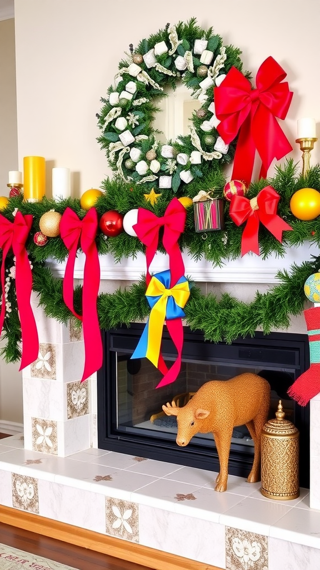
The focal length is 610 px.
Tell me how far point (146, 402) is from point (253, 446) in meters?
0.53

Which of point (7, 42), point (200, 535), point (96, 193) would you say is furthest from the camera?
point (7, 42)

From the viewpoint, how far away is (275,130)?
1.98 metres

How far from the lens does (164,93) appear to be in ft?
7.56

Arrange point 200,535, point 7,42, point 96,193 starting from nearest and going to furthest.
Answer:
point 200,535 < point 96,193 < point 7,42

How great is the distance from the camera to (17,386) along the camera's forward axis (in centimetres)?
384

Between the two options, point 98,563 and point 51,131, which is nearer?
point 98,563

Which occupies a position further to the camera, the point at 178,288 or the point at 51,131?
the point at 51,131

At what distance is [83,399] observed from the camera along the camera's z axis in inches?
104

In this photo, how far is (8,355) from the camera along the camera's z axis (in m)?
2.59

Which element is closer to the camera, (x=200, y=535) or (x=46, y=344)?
(x=200, y=535)

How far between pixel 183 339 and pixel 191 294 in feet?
0.54

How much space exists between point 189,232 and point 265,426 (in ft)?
2.29

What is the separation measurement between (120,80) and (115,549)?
5.60 feet

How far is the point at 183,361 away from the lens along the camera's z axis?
241 centimetres

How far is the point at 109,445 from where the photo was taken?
263cm

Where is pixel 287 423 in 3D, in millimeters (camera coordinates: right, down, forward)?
(424, 459, 2027)

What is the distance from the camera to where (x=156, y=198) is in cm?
214

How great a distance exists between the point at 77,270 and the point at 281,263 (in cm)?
90

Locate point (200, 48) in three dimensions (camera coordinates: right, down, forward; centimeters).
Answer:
(14, -83, 214)

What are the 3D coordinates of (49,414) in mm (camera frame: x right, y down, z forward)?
(-474, 552, 2607)

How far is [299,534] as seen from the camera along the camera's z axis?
5.69 feet

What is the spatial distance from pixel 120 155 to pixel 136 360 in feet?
2.91
